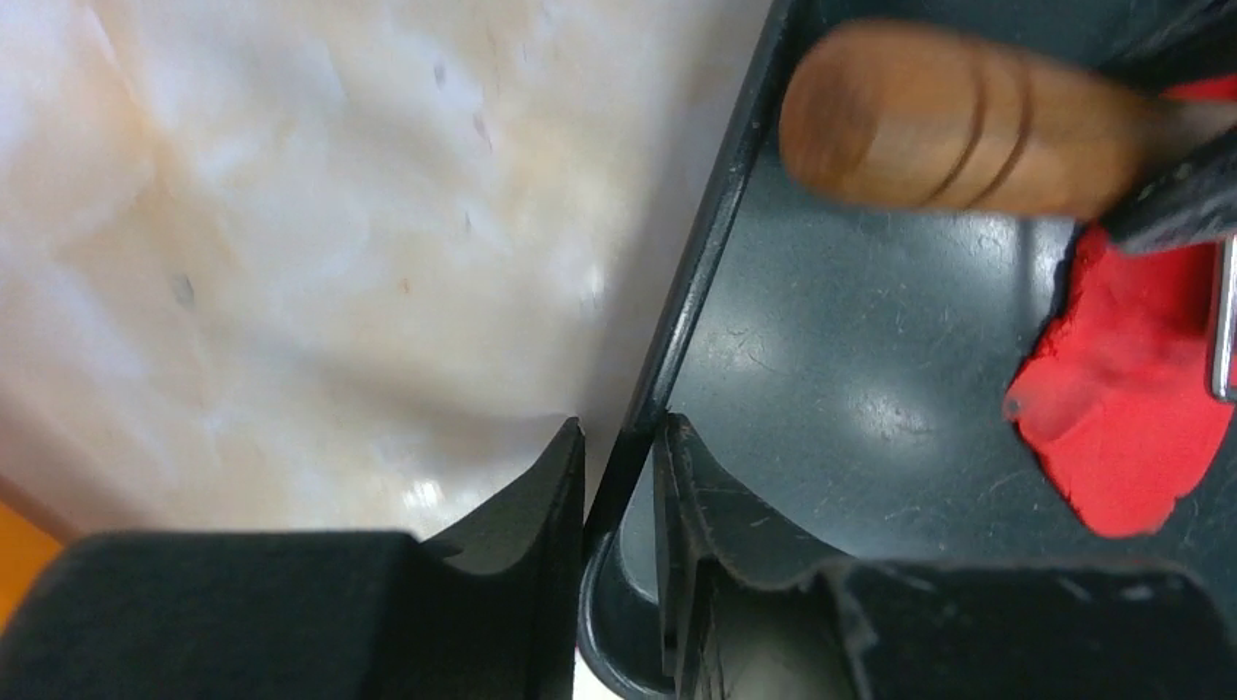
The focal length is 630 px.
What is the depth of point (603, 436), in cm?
15.5
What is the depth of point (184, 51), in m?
0.112
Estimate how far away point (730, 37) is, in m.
0.135
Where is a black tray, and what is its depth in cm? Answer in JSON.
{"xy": [852, 321], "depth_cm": 16.3}
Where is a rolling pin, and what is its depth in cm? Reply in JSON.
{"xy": [938, 120], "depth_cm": 9.9}
